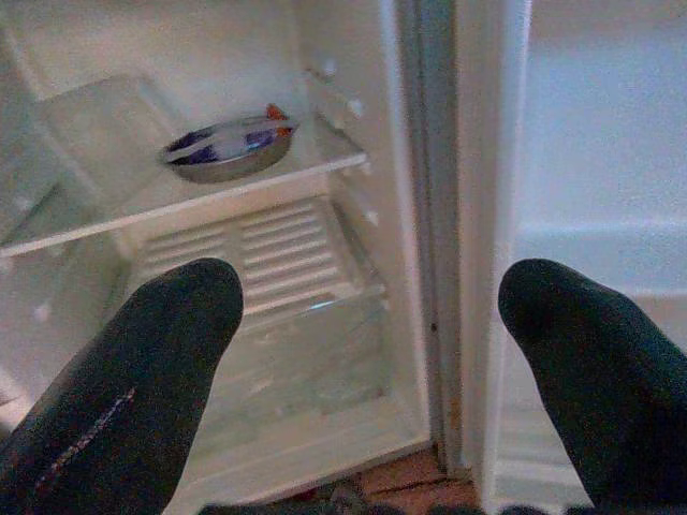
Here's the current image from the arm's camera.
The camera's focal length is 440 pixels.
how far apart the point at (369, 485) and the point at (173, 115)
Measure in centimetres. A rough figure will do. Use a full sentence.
A string stretched from the point at (369, 485) to the point at (173, 115) would measure 59 centimeters.

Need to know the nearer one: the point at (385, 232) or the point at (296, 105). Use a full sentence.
Checking the point at (385, 232) against the point at (296, 105), the one with less depth is the point at (385, 232).

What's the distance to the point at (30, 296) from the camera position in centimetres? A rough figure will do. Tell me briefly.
The point at (30, 296) sits 44 centimeters from the camera.

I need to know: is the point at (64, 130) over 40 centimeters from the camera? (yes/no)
yes

